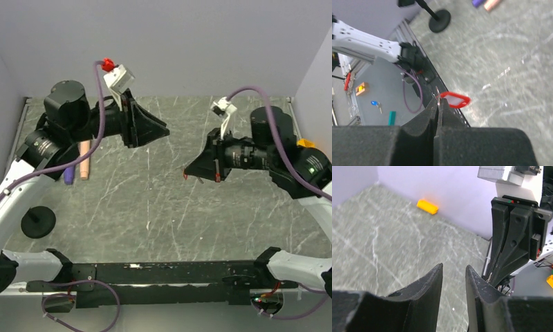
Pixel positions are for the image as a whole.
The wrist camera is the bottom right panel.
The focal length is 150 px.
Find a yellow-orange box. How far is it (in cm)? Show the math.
Location: (427, 206)
Endpoints: (417, 201), (437, 211)
Span in pixels = √((437 − 417)² + (211 − 201)²) = 22 px
Actual span ≈ 11.2 cm
Depth = focal length × actual span / span in pixels = 150 × 11.2 / 22 = 76.4 cm
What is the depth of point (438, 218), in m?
0.810
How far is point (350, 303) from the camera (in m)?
0.033
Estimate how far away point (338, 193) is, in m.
0.619
